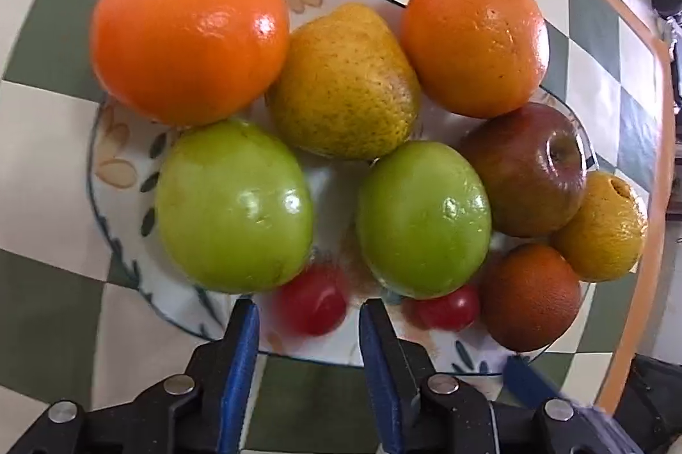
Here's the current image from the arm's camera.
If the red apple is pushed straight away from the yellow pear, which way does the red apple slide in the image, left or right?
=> Right
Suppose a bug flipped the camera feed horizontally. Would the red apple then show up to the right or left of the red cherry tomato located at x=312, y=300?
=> Left
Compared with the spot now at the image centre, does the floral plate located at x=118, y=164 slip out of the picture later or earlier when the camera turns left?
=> Later
